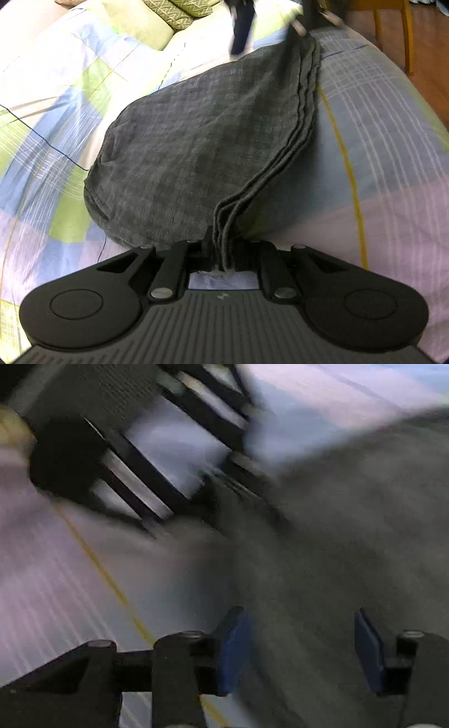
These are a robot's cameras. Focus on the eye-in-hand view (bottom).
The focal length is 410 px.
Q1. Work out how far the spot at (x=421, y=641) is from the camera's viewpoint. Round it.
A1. Roughly 8 cm

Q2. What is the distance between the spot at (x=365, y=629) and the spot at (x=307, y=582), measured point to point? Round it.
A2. Roughly 11 cm

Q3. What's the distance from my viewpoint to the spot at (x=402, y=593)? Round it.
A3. Roughly 21 cm

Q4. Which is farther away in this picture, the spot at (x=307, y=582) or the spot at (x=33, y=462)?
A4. The spot at (x=307, y=582)

